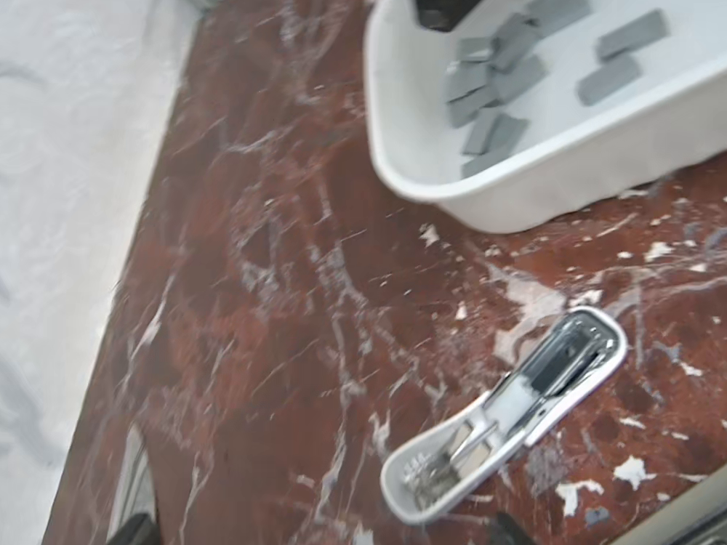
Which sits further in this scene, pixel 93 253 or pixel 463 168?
pixel 93 253

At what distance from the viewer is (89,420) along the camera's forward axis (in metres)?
0.458

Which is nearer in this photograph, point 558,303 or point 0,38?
point 558,303

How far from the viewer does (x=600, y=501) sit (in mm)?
194

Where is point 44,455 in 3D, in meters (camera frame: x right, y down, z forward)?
(-0.329, 0.176, 0.480)

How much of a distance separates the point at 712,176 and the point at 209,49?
22.40 inches

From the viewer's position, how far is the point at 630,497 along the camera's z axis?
18.8 cm

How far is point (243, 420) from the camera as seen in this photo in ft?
1.070

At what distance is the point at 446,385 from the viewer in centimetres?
24.7

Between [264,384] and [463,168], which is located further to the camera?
[264,384]

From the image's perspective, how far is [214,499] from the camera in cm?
31.6

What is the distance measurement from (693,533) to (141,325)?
0.437 metres

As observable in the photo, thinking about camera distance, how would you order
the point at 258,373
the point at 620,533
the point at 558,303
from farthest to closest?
1. the point at 258,373
2. the point at 558,303
3. the point at 620,533

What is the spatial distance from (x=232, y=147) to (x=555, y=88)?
31.2cm

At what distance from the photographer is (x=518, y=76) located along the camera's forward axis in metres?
0.277

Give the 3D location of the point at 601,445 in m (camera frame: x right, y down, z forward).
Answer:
(0.090, 0.062, 0.199)

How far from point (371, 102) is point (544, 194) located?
0.098 meters

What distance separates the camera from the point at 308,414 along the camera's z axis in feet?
0.965

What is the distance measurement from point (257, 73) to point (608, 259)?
39.3 cm

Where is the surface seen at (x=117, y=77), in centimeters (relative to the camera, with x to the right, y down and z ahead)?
(-32.0, -23.7, 60.1)

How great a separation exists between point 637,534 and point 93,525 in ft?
1.306

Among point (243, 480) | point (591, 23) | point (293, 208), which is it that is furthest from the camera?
point (293, 208)

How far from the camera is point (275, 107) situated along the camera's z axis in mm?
448
